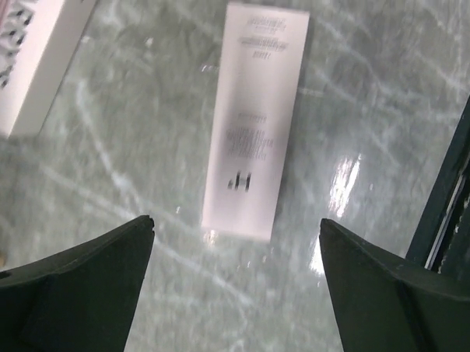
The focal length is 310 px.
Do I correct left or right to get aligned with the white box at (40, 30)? left
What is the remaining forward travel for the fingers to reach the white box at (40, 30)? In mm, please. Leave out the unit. 147
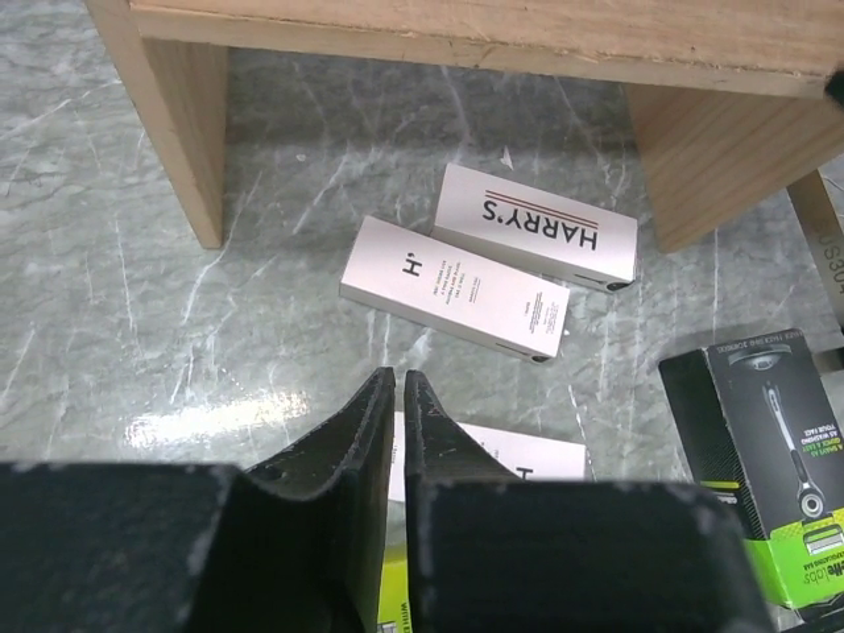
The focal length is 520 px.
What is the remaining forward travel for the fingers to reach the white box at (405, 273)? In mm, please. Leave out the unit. 179
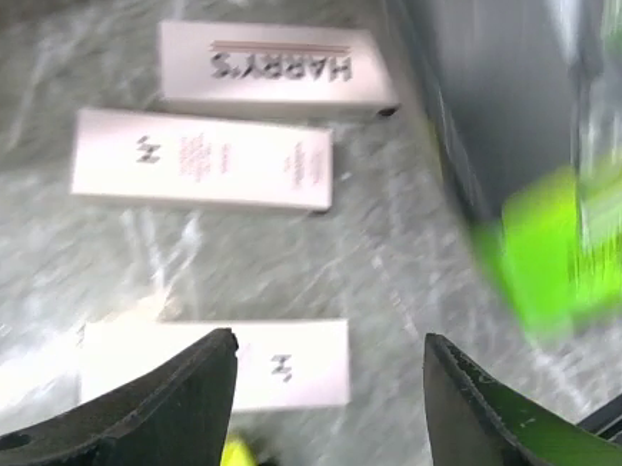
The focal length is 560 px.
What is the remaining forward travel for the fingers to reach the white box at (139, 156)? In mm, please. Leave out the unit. 206
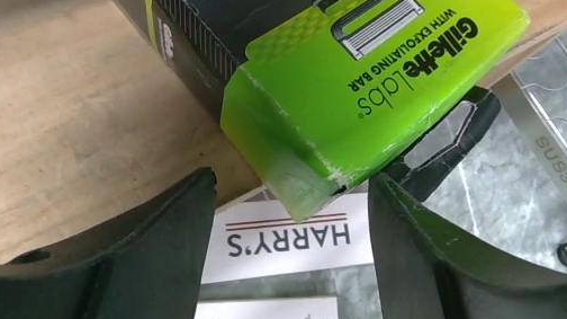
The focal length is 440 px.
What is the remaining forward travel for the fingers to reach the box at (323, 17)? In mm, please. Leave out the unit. 31
